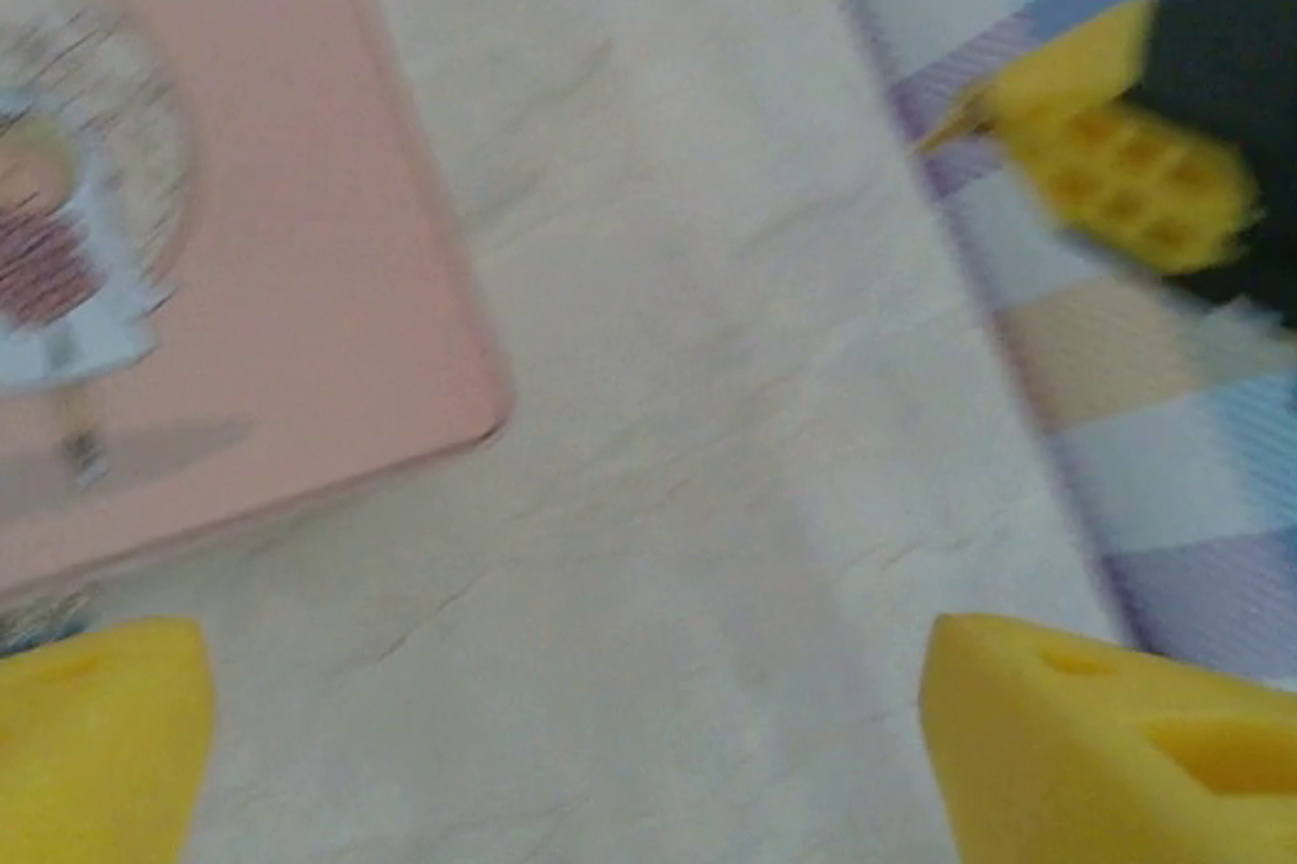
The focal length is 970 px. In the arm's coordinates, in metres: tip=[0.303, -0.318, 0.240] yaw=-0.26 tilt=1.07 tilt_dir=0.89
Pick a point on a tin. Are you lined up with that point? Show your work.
Tin: pixel (276, 198)
Going straight down, the gripper lands at: (62, 754)
Error right in the image ≈ 0.006 m
Error up in the image ≈ 0.126 m
Image right, in the arm's axes = (cos(yaw), sin(yaw)) = (cos(-0.26), sin(-0.26)) = (0.966, -0.257)
Image up, in the arm's axes = (-sin(yaw), cos(yaw)) = (0.257, 0.966)
Move = error right · image right + error up · image up = 0.006 · (0.966, -0.257) + 0.126 · (0.257, 0.966) = (0.038, 0.120) m
Goal = tip + move = (0.303, -0.318) + (0.038, 0.120) = (0.341, -0.198) m
Distance to move = √(0.038² + 0.120²) = 0.126 m
Lined up (within 0.02 m)? 0.126 ≥ 0.02, so no
